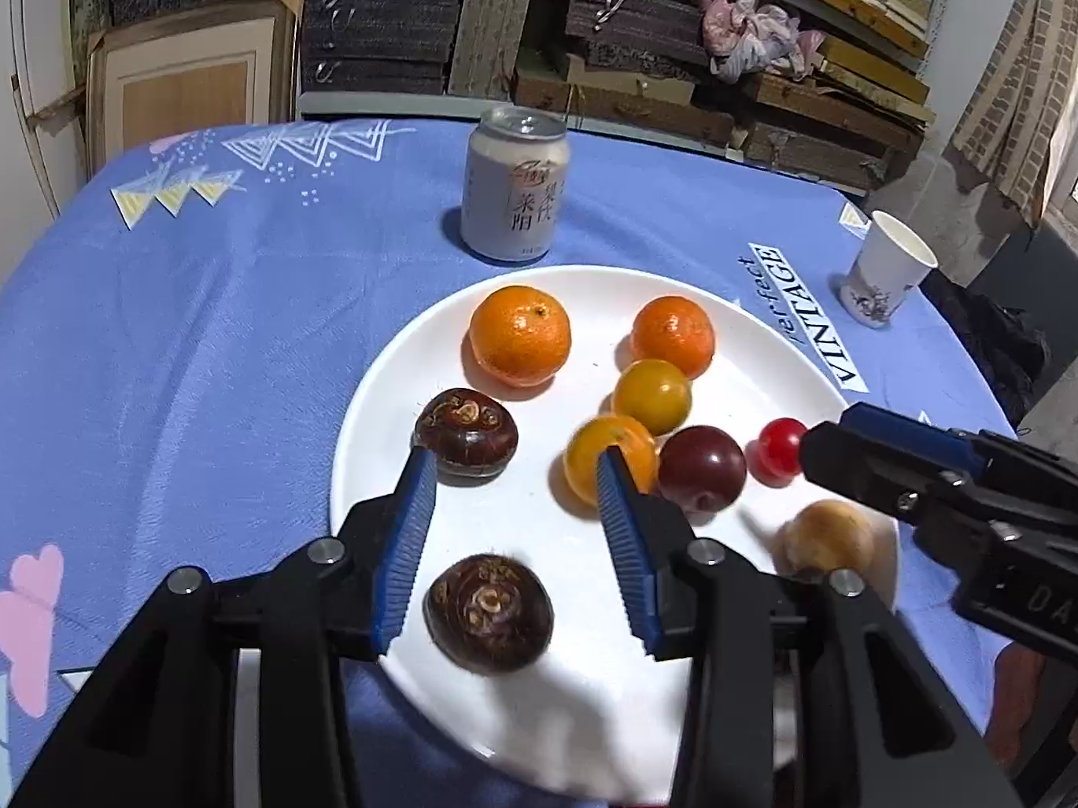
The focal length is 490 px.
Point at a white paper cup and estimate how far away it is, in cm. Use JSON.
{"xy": [884, 271], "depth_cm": 31.2}
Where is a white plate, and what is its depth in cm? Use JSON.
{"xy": [742, 327], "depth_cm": 26.2}
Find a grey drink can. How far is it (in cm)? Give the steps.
Location: (514, 187)
Endpoints: (464, 175), (560, 195)
Size in pixels = √((560 - 464)² + (195 - 175)²) = 98 px
Actual size ≈ 6.1 cm
Depth = focal length · actual size / size in pixels = 490 · 6.1 / 98 = 30.5 cm
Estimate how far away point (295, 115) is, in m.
1.046
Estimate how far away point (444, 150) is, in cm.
41.0
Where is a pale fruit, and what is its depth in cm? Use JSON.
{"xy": [828, 538], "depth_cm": 16.2}
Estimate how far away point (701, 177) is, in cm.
47.2
